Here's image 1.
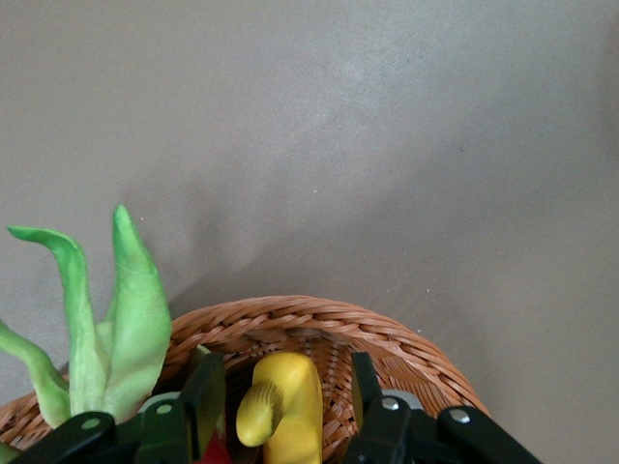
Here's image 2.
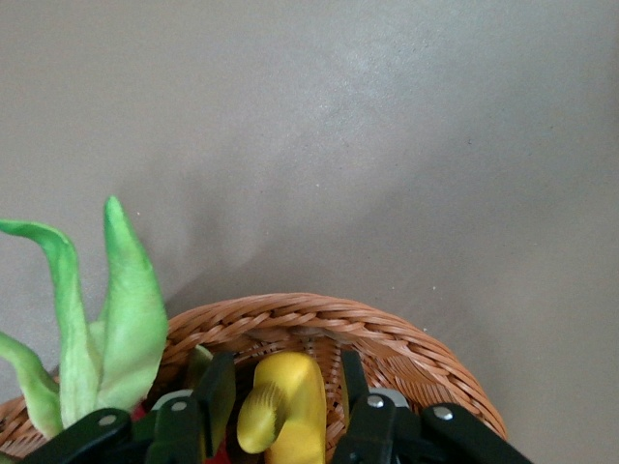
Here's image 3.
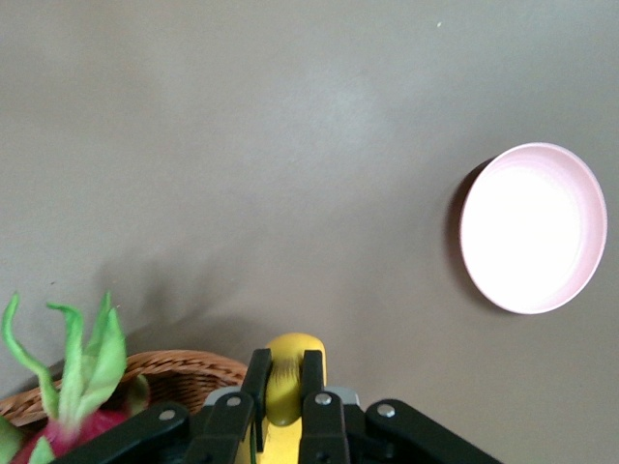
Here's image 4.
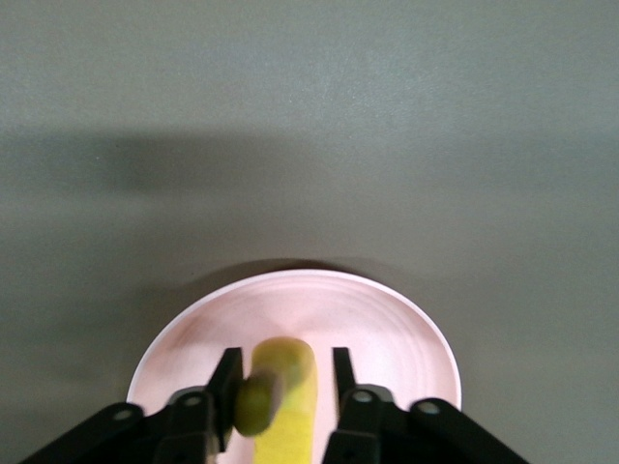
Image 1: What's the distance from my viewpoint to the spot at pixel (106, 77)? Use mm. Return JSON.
{"answer_mm": 229}
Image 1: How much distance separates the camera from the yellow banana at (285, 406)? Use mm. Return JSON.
{"answer_mm": 167}
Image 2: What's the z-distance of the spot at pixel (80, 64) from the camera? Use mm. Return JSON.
{"answer_mm": 218}
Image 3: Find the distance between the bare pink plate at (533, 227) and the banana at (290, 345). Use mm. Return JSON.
{"answer_mm": 401}
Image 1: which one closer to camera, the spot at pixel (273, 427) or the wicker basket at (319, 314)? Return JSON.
{"answer": "spot at pixel (273, 427)"}
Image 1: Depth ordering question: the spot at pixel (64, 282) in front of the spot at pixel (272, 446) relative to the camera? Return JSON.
{"answer": true}
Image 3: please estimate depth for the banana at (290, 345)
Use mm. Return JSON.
{"answer_mm": 166}
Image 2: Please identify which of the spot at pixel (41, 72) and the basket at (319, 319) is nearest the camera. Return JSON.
{"answer": "basket at (319, 319)"}
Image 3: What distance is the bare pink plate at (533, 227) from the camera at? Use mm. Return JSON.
{"answer_mm": 450}
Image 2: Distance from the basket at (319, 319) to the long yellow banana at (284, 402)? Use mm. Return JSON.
{"answer_mm": 41}
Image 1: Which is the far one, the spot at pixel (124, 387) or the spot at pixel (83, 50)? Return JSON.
{"answer": "spot at pixel (83, 50)"}
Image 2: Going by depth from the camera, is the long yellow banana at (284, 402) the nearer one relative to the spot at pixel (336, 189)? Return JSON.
{"answer": true}
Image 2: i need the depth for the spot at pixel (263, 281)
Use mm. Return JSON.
{"answer_mm": 240}
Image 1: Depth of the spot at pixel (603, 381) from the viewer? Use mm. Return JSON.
{"answer_mm": 282}
